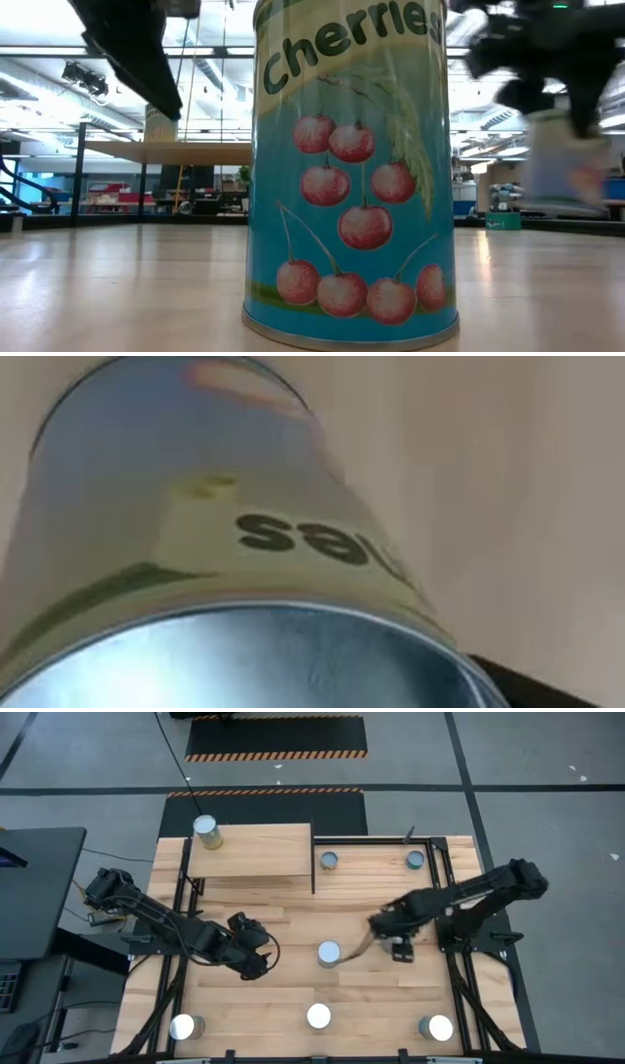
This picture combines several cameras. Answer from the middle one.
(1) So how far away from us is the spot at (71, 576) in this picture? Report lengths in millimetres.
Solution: approximately 80 millimetres
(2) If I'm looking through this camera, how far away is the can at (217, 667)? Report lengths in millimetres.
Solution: approximately 91 millimetres
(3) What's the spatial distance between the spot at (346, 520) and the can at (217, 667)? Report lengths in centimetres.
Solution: approximately 2.4 centimetres
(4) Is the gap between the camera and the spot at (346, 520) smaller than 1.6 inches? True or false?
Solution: false
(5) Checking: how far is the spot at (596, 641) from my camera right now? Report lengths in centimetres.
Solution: approximately 25.1 centimetres
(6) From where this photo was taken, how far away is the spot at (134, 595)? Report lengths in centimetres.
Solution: approximately 7.2 centimetres
